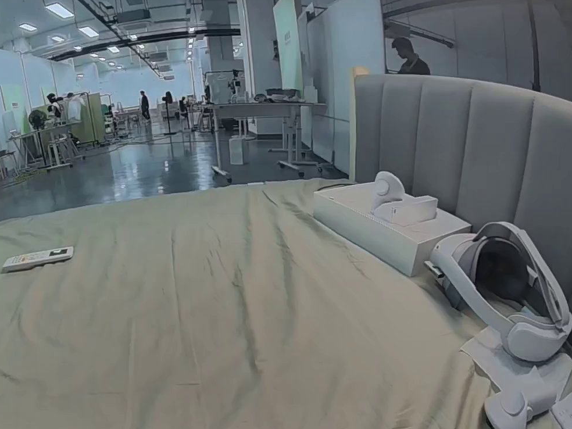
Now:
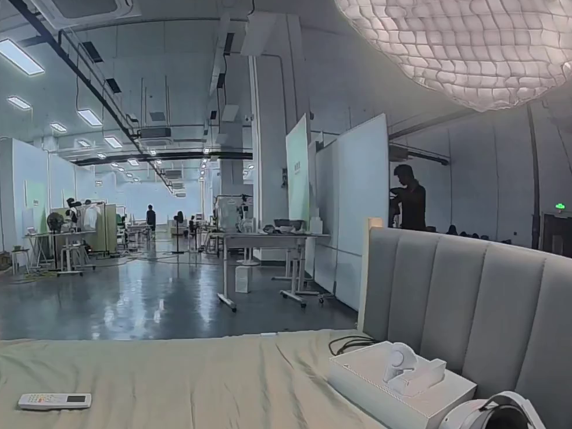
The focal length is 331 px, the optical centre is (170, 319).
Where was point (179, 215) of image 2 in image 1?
[168, 96]
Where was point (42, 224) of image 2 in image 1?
[25, 124]
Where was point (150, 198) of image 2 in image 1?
[138, 85]
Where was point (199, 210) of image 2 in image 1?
[190, 91]
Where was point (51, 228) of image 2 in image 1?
[34, 126]
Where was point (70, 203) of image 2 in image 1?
[50, 98]
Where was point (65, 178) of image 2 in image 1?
[42, 75]
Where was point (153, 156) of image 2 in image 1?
[134, 40]
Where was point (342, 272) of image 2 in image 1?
[340, 140]
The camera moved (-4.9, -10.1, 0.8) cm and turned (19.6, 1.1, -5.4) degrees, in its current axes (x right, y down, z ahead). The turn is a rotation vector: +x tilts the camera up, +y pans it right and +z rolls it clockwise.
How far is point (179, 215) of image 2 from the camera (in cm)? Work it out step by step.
Same point in image 1: (168, 96)
Lens distortion: too large to triangulate
Estimated depth ≈ 664.8 cm
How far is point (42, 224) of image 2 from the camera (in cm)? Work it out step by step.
Same point in image 1: (25, 124)
Lens distortion: too large to triangulate
Estimated depth ≈ 700.0 cm
